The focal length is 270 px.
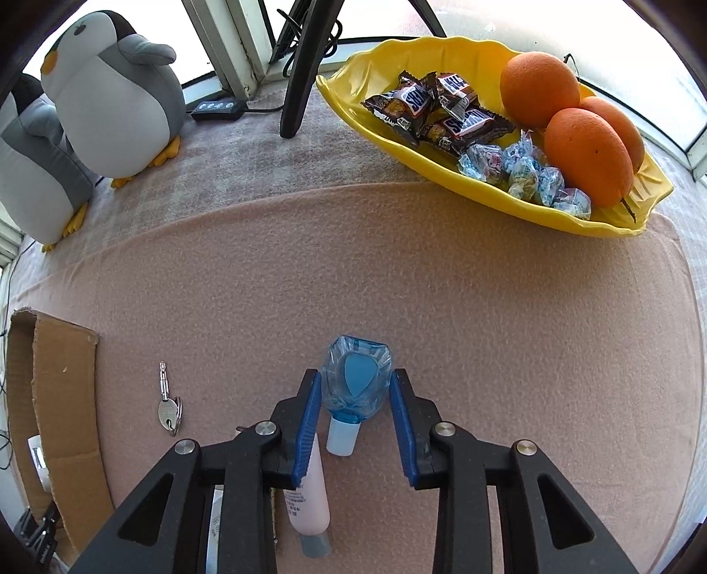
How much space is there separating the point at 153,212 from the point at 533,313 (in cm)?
29.0

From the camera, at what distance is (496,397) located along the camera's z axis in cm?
12.2

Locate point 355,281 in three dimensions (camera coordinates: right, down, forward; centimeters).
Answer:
(0.0, -1.3, 14.4)

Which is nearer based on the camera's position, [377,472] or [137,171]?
[377,472]

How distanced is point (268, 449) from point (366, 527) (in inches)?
3.58

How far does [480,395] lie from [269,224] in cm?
15.4

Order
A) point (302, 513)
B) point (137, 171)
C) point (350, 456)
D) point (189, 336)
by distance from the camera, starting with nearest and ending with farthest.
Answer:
point (302, 513)
point (350, 456)
point (189, 336)
point (137, 171)

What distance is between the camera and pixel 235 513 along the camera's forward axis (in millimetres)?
44

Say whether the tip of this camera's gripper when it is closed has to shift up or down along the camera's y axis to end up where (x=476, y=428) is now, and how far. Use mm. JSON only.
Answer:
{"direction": "down", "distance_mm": 25}

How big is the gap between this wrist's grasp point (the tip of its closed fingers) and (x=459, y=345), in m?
0.055

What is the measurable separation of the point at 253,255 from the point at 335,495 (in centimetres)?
14.2

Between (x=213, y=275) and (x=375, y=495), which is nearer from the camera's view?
(x=375, y=495)

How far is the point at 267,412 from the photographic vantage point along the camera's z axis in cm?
13.0

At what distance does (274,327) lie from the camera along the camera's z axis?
0.141 m

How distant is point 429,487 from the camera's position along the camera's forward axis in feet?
0.212

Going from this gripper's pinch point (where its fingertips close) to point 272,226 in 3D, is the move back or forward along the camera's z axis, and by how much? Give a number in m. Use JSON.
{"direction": "forward", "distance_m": 0.028}

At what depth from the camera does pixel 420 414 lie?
8.6 cm

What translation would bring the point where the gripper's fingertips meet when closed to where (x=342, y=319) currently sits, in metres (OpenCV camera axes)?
(-0.007, -0.030, 0.010)

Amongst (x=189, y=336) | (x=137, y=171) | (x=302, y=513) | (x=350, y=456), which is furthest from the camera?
(x=137, y=171)

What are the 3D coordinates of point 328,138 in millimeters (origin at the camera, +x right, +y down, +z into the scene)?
(-19, -126, 176)

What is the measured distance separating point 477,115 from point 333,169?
112 millimetres

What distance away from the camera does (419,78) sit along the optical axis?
0.160m

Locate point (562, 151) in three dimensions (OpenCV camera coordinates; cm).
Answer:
(13.4, -10.1, 11.6)

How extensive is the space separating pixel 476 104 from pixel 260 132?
179 mm

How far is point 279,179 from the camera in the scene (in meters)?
0.169

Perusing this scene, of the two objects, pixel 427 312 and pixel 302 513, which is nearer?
pixel 302 513

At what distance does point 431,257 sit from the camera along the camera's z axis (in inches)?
5.67
